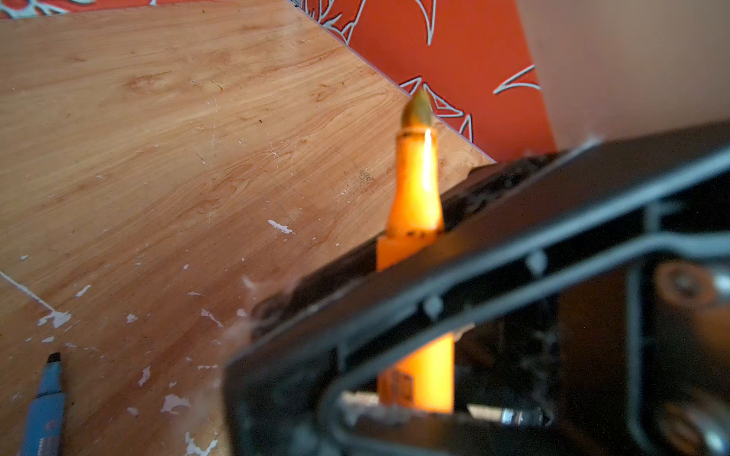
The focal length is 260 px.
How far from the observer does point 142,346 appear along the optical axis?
0.20 meters

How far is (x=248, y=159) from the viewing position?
12.51 inches

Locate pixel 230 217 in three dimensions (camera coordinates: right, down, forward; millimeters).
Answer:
(-150, -2, 274)

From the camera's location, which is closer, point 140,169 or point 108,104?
point 140,169

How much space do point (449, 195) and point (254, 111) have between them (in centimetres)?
37.3

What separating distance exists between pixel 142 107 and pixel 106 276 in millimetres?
202

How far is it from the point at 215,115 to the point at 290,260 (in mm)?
218

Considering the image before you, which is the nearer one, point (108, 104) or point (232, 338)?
point (232, 338)

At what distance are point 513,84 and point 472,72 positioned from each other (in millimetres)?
81

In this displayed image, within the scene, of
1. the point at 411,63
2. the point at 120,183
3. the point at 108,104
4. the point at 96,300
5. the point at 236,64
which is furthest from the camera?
the point at 411,63

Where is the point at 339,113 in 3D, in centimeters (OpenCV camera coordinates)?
(-5.2, -16.3, 42.1)

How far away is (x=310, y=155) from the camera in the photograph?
0.35 meters

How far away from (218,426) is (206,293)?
98 mm

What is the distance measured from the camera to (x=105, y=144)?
0.27 meters

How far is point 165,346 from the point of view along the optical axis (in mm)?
203

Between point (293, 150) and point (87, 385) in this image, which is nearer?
point (87, 385)

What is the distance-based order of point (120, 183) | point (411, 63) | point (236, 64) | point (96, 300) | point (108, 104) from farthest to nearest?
point (411, 63), point (236, 64), point (108, 104), point (120, 183), point (96, 300)

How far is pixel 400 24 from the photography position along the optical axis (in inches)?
21.02

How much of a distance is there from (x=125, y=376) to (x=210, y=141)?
235mm

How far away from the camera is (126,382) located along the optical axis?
187 mm

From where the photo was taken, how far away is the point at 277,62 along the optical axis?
0.44m

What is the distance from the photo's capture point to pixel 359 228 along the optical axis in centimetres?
31.8

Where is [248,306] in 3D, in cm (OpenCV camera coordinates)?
(-11.3, 7.5, 23.6)
